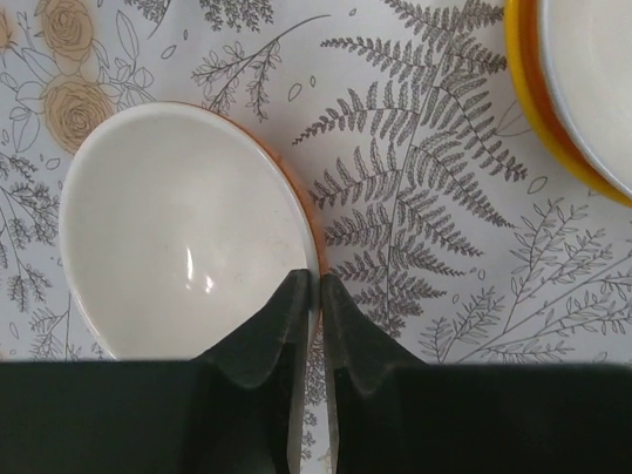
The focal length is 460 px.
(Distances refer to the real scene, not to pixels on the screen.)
The estimated distance from pixel (111,70) to pixel (523,302) is 22 centimetres.
The distance between the lens and pixel (577,129) is 11 centimetres.
From the viewpoint of this photo, pixel (523,302) is 21 centimetres away.
From the lens, pixel (297,163) is about 21 centimetres away.
The range from the camera to pixel (6,60) is 22 centimetres.
The depth at pixel (108,106) is 22 centimetres.
The distance separating pixel (577,129) and pixel (108,106) is roughly 20 centimetres.
The depth at pixel (184,29) is 20 centimetres.
